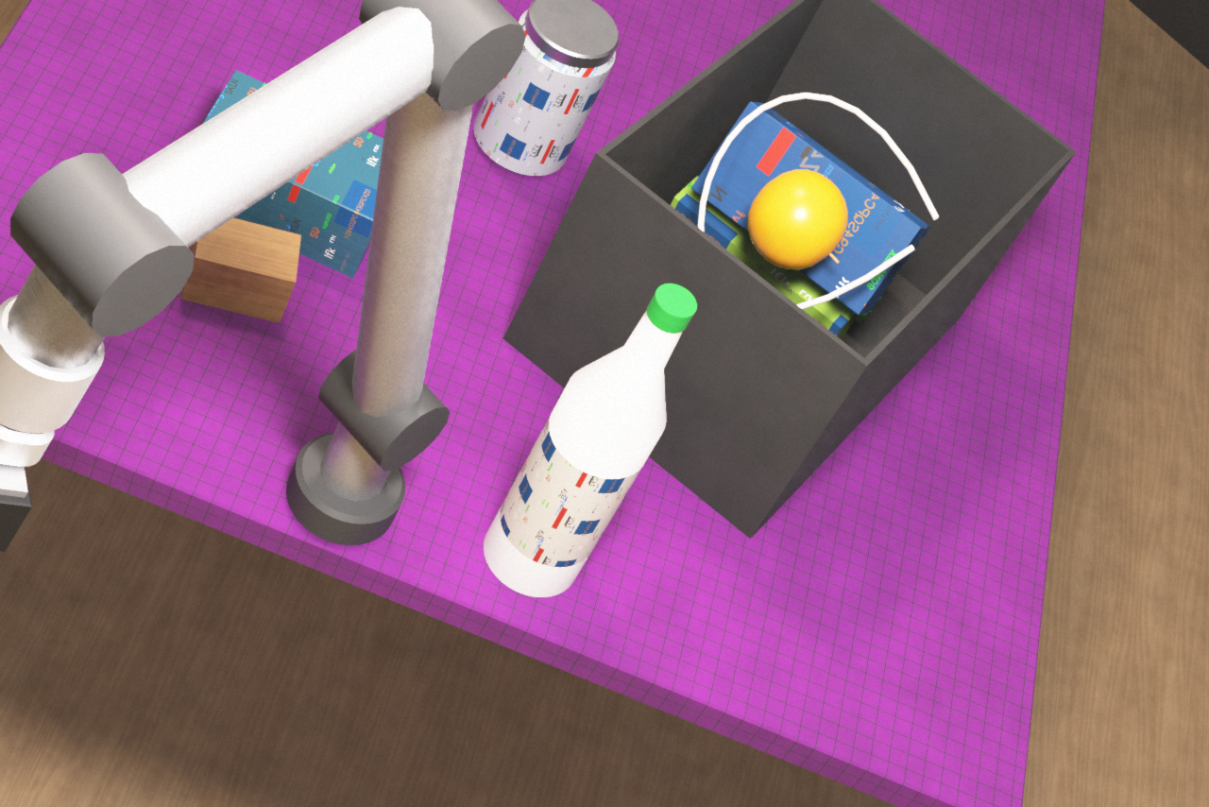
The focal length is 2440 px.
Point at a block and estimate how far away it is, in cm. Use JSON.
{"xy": [245, 269], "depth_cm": 187.6}
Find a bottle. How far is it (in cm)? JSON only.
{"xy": [587, 455], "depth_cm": 171.8}
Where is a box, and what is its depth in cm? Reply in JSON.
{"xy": [864, 202], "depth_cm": 197.4}
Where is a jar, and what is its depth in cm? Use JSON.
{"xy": [548, 86], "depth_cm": 204.6}
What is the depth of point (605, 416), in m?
1.70
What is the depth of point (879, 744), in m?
1.87
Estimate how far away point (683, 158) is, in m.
2.08
